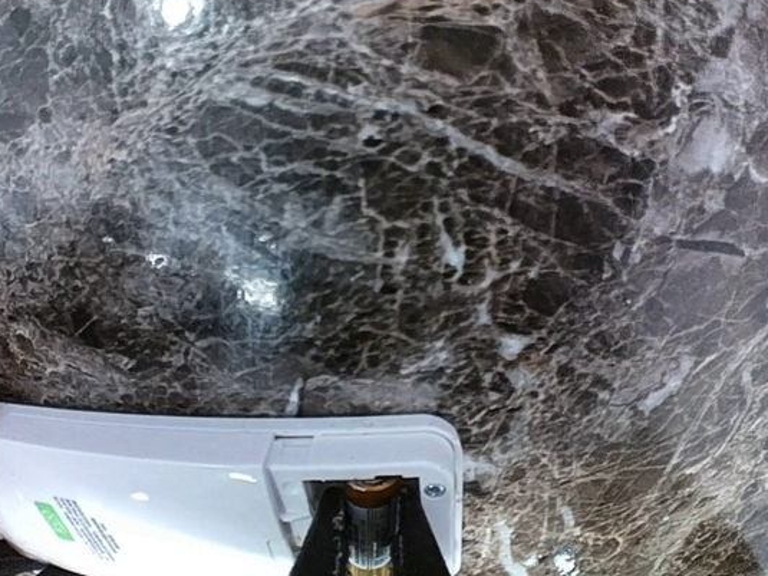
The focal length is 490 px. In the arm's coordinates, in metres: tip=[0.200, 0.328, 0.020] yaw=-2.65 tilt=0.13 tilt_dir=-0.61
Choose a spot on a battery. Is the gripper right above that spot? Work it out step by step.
Battery: pixel (372, 543)
Going straight down, the gripper lands at: (368, 506)
Gap right in the image ≈ 0.001 m
Gap up in the image ≈ -0.004 m
Image right, in the arm's axes = (cos(yaw), sin(yaw)) = (cos(-2.65), sin(-2.65)) = (-0.882, -0.472)
Image up, in the arm's axes = (-sin(yaw), cos(yaw)) = (0.472, -0.882)
Move = gap right × image right + gap up × image up = 0.001 × (-0.882, -0.472) + (-0.004) × (0.472, -0.882) = (-0.003, 0.003) m
Target = tip + move = (0.200, 0.328) + (-0.003, 0.003) = (0.197, 0.331) m
Length of the move = √((-0.003)² + 0.003²) = 0.004 m
Lined up (within 0.02 m)? 0.004 < 0.02, so yes
